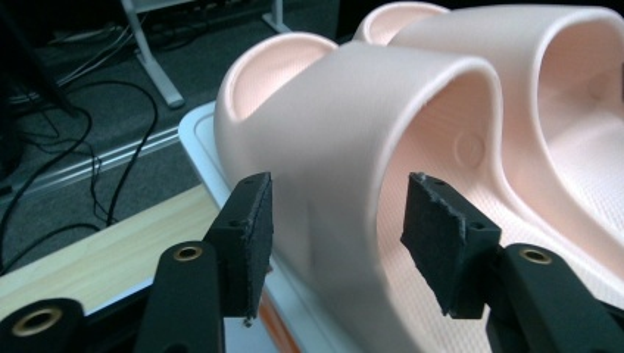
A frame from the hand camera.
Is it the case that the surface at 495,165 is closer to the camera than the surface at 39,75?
yep

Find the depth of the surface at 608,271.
about 12.3 cm

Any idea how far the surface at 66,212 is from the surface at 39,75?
about 46.9 cm

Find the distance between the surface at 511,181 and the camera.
about 15.5 cm

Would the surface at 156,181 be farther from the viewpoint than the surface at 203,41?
nope

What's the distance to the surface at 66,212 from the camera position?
about 110.6 cm

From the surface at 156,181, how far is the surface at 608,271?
about 128.9 cm

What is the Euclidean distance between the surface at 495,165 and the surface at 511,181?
about 2.8 cm

